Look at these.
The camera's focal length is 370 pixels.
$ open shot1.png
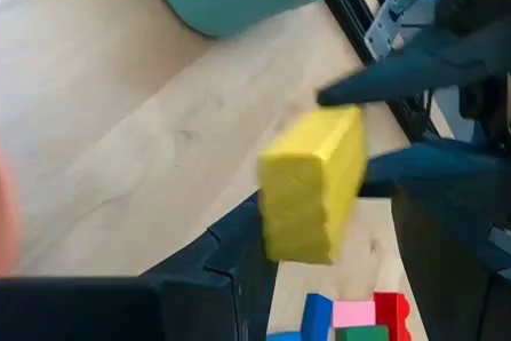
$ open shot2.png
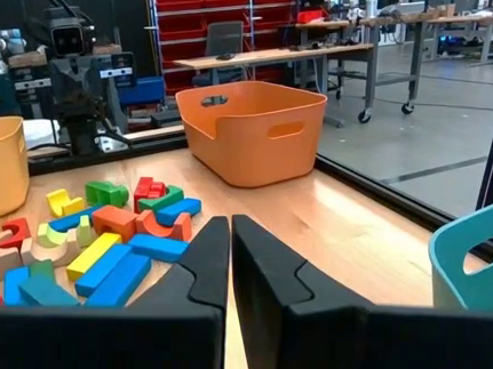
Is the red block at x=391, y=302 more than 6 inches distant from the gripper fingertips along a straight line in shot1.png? Yep.
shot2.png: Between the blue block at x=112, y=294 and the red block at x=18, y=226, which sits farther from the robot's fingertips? The red block.
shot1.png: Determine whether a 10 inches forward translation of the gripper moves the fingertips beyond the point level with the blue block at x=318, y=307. Yep.
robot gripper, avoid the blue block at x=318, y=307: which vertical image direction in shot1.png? Up.
